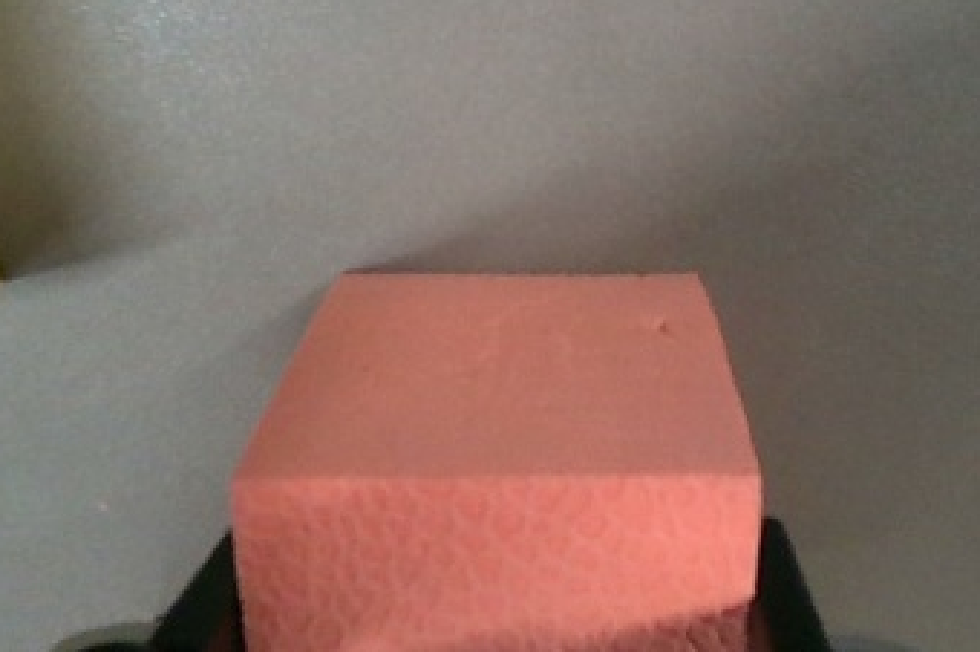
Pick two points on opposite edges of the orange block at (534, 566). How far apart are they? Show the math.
Real size ≈ 5.8 cm
Edges: (240, 566), (753, 566)
Size in the image = 753 − 240 = 513 px
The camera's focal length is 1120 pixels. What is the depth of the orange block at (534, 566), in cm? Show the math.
Depth = focal length × real size / size in the image = 1120 × 5.8 / 513 = 12.7 cm
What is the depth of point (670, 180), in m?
0.18
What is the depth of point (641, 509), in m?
0.13
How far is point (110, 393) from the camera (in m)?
0.19
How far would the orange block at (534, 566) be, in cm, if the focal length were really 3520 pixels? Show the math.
Depth = focal length × real size / size in the image = 3520 × 5.8 / 513 = 39.8 cm
